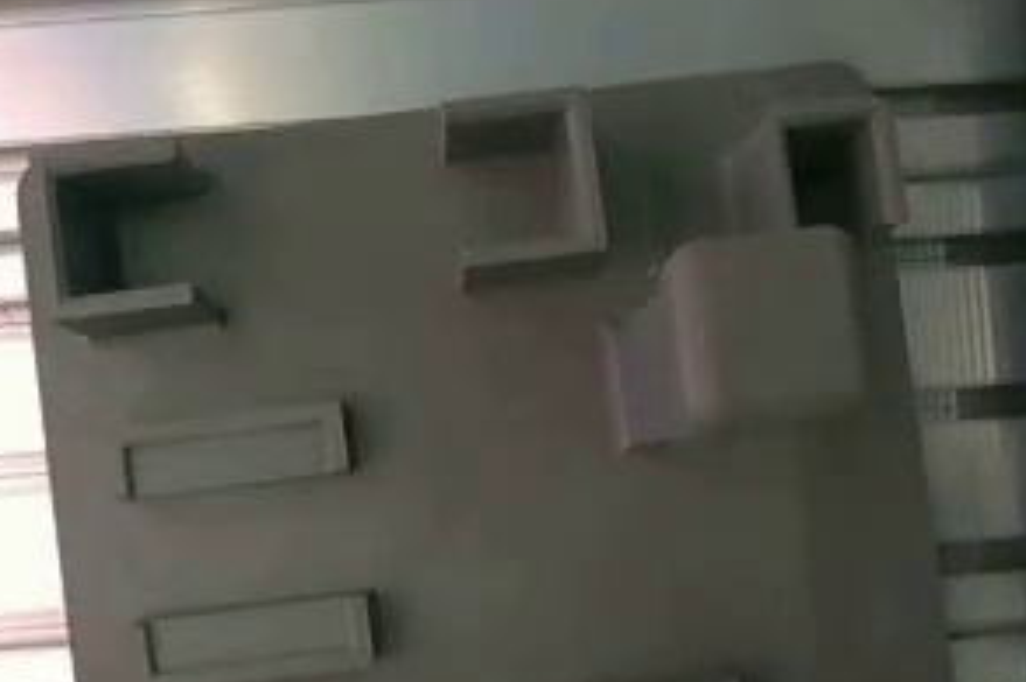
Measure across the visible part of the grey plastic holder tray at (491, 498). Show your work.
Real size ≈ 21.5 cm
Edges: (66, 569), (921, 465)
Apparent size = √((921 − 66)² + (569 − 465)²) = 861 px
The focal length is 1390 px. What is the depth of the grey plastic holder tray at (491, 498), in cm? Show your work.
Distance from the camera = focal length × real size / apparent size = 1390 × 21.5 / 861 = 34.7 cm
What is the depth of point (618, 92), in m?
0.351
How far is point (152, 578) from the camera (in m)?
0.341
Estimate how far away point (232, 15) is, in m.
0.355
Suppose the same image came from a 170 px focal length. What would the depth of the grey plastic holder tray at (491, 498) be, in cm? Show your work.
Distance from the camera = focal length × real size / apparent size = 170 × 21.5 / 861 = 4.2 cm
